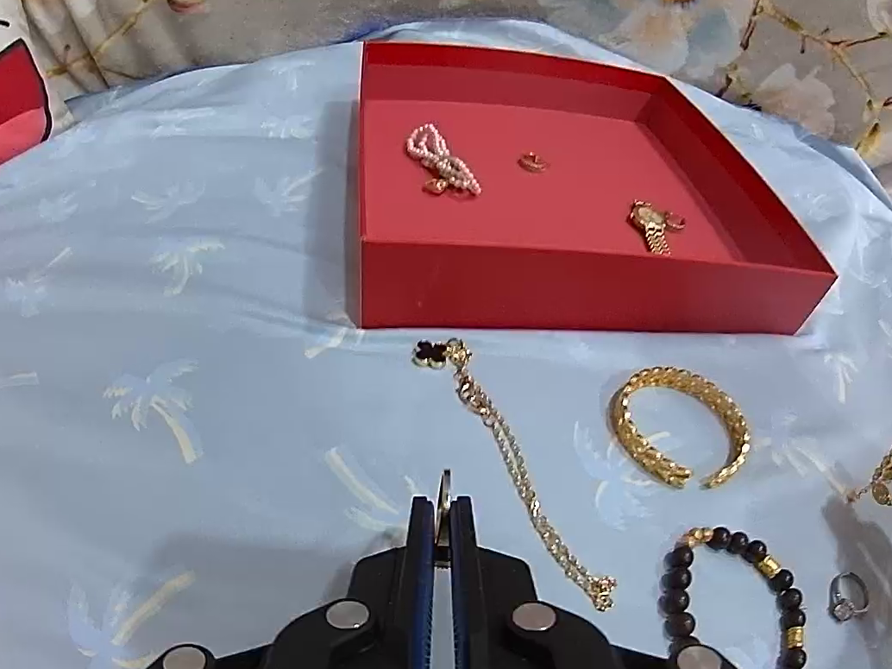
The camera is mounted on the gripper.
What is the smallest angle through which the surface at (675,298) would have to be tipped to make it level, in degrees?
86
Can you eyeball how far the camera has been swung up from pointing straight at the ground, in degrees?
49
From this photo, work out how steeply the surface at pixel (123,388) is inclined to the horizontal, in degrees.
0
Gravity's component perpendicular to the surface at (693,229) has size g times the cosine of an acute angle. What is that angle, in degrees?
9
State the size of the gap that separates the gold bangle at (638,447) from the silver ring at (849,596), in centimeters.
6.1
